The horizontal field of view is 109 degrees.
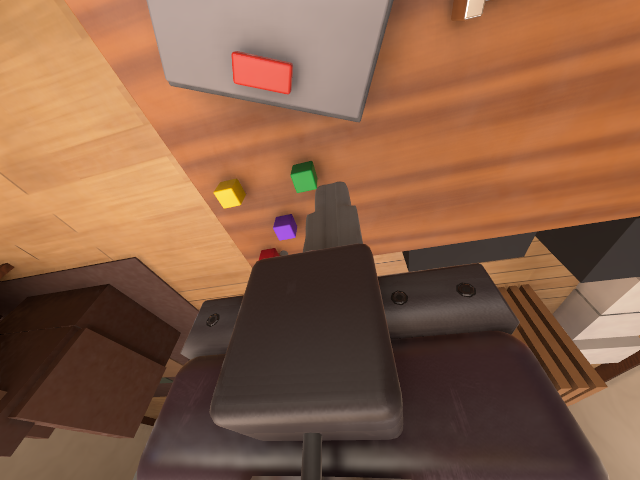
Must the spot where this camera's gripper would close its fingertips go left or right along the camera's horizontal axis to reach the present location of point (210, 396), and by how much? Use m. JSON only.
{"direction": "left", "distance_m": 0.038}

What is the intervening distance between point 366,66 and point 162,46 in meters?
0.142

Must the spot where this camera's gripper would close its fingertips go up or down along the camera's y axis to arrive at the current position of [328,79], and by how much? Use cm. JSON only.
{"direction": "up", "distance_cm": 9.2}

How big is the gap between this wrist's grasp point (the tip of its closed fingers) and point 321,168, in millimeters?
143

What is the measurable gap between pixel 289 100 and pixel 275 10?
5.0cm

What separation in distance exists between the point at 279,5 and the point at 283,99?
51mm

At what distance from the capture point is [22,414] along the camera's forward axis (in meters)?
1.207

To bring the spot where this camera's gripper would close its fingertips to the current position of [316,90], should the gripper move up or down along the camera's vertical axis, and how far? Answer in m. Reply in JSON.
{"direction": "up", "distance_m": 0.087}

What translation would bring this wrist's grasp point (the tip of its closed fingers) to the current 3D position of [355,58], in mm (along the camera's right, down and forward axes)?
(15, -101, 5)

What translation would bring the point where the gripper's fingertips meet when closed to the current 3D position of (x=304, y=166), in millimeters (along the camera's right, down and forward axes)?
(-28, -60, 113)

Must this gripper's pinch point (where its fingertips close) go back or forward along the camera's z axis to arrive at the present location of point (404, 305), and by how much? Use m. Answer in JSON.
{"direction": "back", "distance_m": 0.091}

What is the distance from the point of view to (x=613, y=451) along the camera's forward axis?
2740mm

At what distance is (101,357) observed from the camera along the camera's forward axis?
1.587m

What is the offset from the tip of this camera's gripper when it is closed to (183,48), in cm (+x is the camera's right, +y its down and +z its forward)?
(-10.4, -10.6, 0.3)

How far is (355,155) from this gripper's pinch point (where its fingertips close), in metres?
0.141

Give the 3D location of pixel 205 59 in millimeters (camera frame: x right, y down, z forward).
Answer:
(-81, -128, 163)

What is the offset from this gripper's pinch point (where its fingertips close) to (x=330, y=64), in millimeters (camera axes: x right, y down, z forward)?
(-2, -98, 8)

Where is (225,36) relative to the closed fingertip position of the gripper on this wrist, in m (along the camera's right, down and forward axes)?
(-0.073, -0.110, -0.001)

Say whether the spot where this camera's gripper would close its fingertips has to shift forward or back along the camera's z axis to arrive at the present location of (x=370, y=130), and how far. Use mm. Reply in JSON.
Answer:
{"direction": "forward", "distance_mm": 96}

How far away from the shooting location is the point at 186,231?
1.390m
